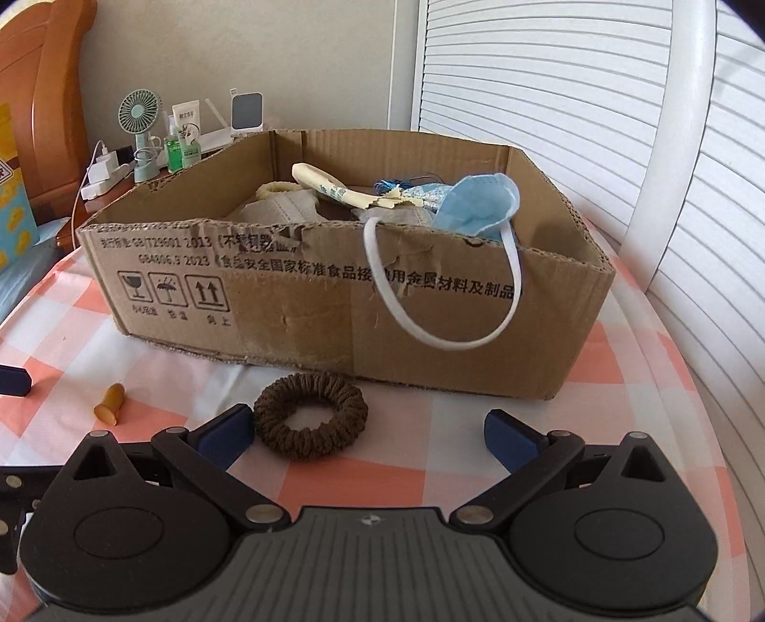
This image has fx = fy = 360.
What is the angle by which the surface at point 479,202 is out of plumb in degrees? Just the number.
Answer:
29
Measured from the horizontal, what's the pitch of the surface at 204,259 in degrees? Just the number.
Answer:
87
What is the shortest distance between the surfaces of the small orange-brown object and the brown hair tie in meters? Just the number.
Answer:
0.076
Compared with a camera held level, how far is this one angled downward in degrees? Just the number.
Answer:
41
